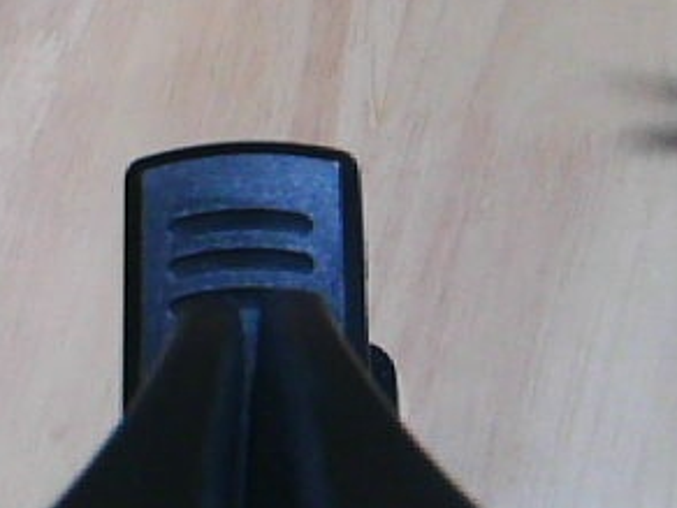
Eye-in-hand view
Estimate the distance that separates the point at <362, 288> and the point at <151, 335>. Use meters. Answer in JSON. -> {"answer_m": 0.026}
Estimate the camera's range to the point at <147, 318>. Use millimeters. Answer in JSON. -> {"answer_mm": 143}
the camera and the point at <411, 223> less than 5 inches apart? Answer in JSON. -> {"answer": false}
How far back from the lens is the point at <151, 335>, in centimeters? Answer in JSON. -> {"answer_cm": 14.2}
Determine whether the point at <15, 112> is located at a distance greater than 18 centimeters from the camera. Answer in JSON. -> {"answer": true}
